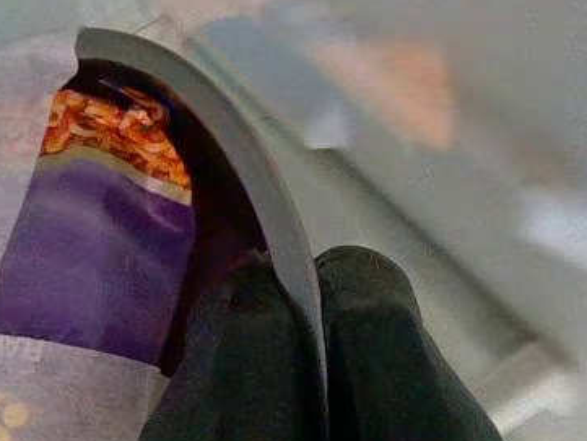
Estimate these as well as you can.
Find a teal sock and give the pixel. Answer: no teal sock in this image
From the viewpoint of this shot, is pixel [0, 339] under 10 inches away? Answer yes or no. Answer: yes
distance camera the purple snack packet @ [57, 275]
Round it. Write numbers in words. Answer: four inches
